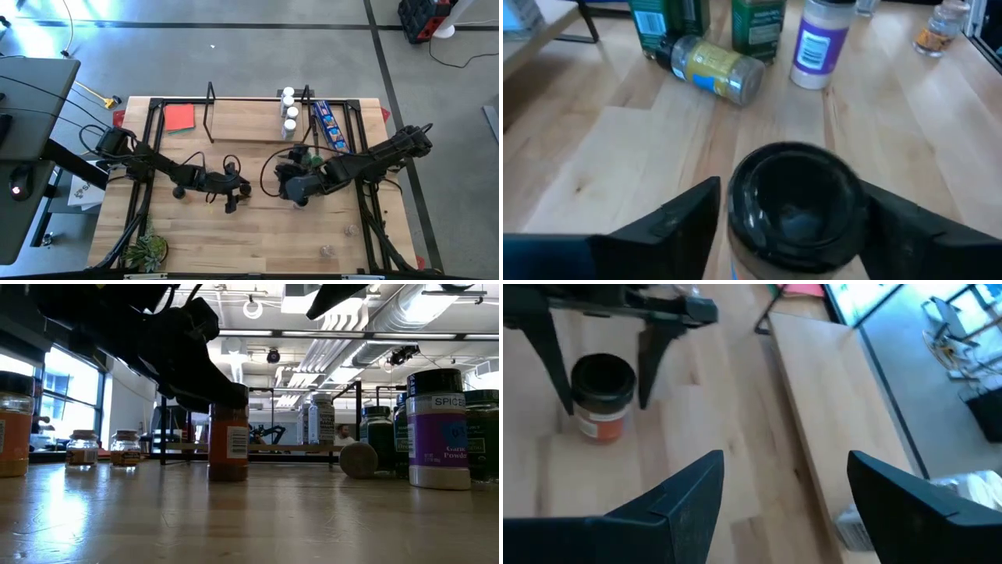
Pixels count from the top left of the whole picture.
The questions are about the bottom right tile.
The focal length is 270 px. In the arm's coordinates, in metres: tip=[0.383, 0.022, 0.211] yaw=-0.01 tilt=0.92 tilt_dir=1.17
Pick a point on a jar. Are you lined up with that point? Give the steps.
Jar: pixel (602, 401)
Spot straight below the gripper: (676, 517)
Gap right in the image ≈ -0.085 m
Gap up in the image ≈ 0.070 m
Image right, in the arm's axes = (cos(yaw), sin(yaw)) = (cos(-0.01), sin(-0.01)) = (1.000, -0.010)
Image up, in the arm's axes = (-sin(yaw), cos(yaw)) = (0.010, 1.000)
Move = gap right × image right + gap up × image up = -0.085 × (1.000, -0.010) + 0.070 × (0.010, 1.000) = (-0.084, 0.071) m
New position = tip + move = (0.383, 0.022) + (-0.084, 0.071) = (0.299, 0.093) m
Distance to move = √((-0.084)² + 0.071²) = 0.110 m
Lined up (within 0.02 m)? 0.110 ≥ 0.02, so no
